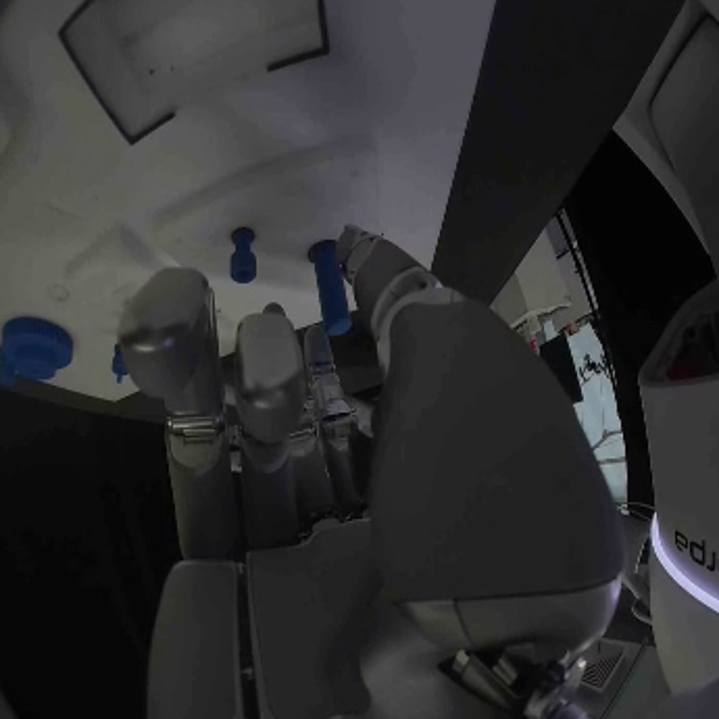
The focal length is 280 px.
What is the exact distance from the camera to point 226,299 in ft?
0.60

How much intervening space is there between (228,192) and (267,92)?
1.65 inches

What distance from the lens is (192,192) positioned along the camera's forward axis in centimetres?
10.9

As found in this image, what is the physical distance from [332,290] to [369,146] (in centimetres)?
6.4

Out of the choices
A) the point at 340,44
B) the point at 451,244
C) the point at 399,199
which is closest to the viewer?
the point at 340,44

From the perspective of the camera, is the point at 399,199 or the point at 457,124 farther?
the point at 399,199

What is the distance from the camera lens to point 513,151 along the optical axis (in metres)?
0.14

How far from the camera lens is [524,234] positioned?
8.95 inches

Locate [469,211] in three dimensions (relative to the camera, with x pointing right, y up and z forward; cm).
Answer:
(7.9, 8.6, 18.2)

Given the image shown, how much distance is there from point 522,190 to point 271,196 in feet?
0.57

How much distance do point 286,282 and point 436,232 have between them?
0.11 metres

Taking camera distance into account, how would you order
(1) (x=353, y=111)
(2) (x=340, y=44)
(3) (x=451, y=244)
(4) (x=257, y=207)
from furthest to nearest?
(3) (x=451, y=244)
(4) (x=257, y=207)
(1) (x=353, y=111)
(2) (x=340, y=44)

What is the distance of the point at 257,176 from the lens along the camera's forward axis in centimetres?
11.0

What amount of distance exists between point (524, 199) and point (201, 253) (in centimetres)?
22.5

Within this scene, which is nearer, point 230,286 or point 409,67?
point 409,67

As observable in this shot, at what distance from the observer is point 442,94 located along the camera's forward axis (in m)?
0.10

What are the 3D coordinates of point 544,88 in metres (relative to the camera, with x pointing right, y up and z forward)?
(0.093, 0.113, 0.097)

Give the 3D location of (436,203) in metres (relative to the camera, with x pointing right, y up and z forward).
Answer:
(0.049, 0.081, 0.165)

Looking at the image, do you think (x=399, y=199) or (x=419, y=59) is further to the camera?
(x=399, y=199)

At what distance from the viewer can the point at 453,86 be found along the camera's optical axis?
0.10 meters

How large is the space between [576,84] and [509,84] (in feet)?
0.16

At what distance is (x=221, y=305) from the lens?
19.1cm

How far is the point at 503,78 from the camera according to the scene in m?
0.09
